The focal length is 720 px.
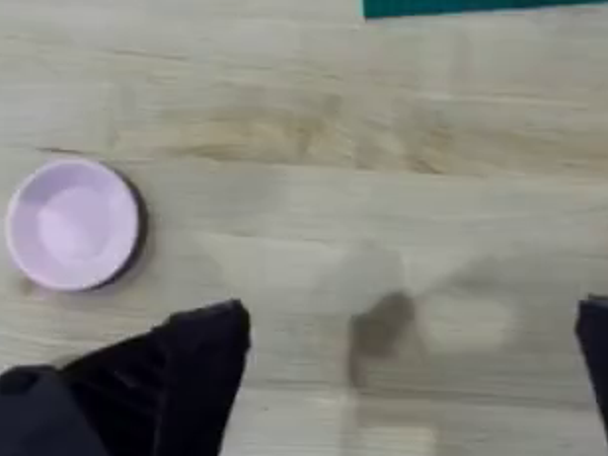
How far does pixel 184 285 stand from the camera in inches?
17.75

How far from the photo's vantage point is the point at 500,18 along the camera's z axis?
0.442 meters

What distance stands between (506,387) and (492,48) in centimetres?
20.8

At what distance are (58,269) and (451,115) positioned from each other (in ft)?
0.834

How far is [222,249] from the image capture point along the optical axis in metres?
0.450

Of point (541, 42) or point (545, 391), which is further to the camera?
point (541, 42)

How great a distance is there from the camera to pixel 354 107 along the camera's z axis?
449 mm

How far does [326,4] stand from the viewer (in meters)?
0.460

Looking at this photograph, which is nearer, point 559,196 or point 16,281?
point 559,196

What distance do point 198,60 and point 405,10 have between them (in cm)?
13.2

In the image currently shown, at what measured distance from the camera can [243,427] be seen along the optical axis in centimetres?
43.3

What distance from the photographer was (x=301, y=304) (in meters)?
0.438

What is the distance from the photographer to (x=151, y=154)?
465 millimetres

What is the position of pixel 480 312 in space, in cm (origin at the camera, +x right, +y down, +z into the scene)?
(10.5, 5.1, 42.0)

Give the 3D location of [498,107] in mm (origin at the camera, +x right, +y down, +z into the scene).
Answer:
(119, -74, 435)

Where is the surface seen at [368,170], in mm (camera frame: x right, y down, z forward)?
(40, -35, 442)

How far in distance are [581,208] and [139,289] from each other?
272mm

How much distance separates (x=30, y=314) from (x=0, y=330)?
0.066 ft

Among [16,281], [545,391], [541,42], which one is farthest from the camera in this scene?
[16,281]

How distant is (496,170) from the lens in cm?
43.0

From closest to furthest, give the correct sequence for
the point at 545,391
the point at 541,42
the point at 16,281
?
1. the point at 545,391
2. the point at 541,42
3. the point at 16,281

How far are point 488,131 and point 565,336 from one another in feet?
0.436

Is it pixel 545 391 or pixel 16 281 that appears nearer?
pixel 545 391
